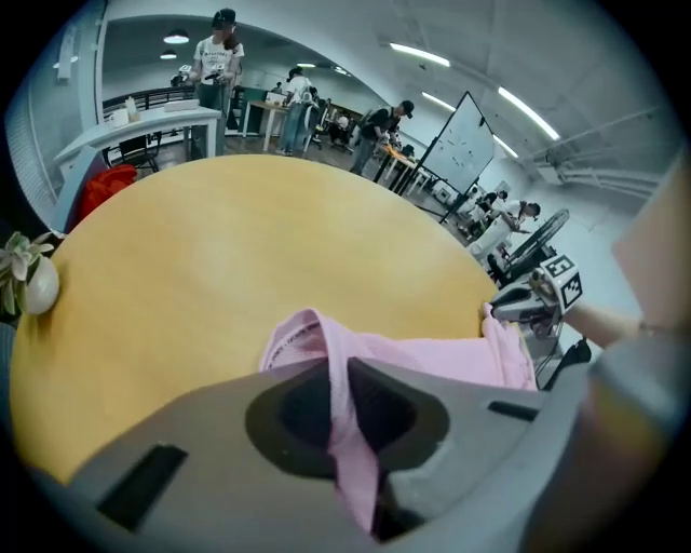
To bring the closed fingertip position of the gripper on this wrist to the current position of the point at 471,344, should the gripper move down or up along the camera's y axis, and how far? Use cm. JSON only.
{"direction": "down", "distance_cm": 4.6}

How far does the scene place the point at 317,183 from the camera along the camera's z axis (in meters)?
0.32

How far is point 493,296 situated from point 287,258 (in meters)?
0.51

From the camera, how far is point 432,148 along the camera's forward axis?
118.5 cm

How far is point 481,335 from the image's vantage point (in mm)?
224

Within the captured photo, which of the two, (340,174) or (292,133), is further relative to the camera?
(292,133)

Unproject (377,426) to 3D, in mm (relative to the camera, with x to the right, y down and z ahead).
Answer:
(20, 86, 72)

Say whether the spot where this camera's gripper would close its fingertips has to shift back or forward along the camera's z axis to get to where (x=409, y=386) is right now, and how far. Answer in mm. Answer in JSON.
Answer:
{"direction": "back", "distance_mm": 47}

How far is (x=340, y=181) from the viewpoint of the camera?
0.37 metres

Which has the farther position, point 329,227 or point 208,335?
point 329,227

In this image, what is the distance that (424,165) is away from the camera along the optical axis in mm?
1335

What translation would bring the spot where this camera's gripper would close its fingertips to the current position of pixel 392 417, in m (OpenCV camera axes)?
(0.017, 0.017, -0.046)

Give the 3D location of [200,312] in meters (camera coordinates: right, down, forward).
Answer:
(-0.116, 0.029, 0.105)

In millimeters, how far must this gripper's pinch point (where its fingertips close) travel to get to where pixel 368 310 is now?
66

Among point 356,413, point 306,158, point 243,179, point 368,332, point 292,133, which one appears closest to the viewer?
point 356,413

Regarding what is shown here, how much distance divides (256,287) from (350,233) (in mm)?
158

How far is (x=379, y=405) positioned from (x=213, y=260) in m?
0.18

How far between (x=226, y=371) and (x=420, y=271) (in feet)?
0.92

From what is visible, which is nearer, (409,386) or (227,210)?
(409,386)

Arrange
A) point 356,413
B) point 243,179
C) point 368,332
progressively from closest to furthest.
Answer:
point 356,413, point 368,332, point 243,179

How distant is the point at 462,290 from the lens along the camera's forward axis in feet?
0.93

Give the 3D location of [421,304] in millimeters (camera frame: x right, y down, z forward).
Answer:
(109, 38, 210)

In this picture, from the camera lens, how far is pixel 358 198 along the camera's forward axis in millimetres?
341

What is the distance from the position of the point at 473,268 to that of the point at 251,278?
524mm

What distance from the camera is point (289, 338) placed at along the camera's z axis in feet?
0.40

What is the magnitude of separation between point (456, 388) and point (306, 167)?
45.6 cm

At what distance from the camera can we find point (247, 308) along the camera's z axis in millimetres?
125
